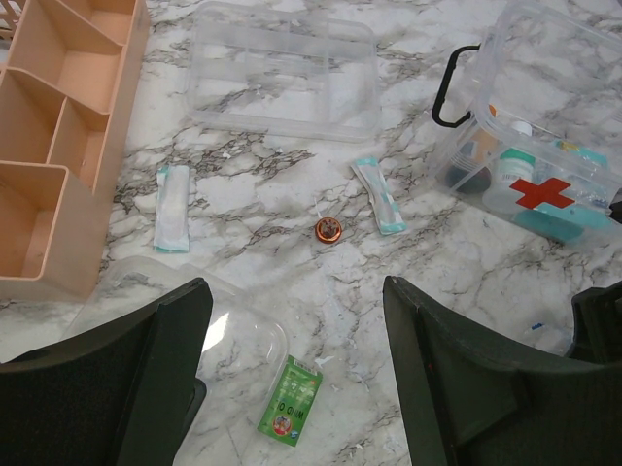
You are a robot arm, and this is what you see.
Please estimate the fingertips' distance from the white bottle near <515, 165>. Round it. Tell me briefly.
Something like 0.28 m.
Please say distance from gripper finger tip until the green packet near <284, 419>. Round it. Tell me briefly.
0.20 m, roughly.
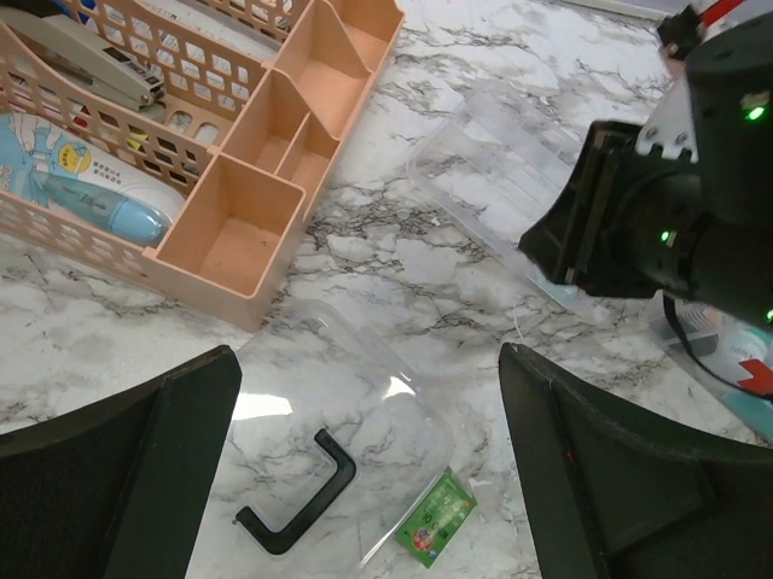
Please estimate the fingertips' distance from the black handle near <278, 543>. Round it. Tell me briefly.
Something like 0.22 m.
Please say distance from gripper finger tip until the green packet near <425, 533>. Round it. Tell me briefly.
0.23 m, roughly.
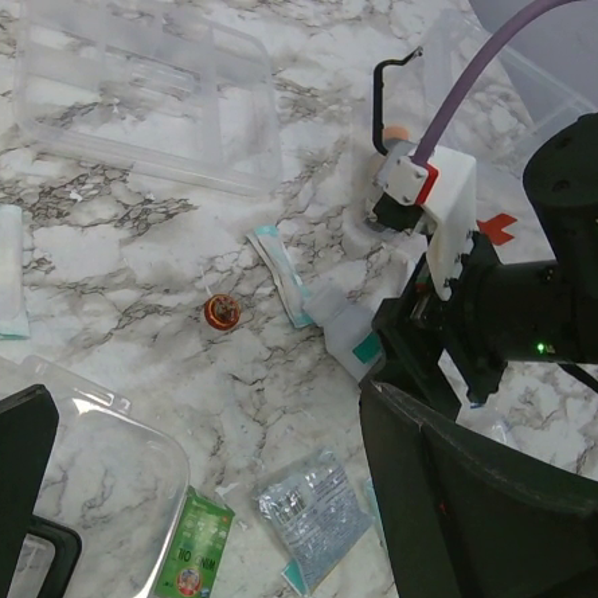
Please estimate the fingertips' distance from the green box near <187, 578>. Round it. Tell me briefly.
Something like 0.19 m.
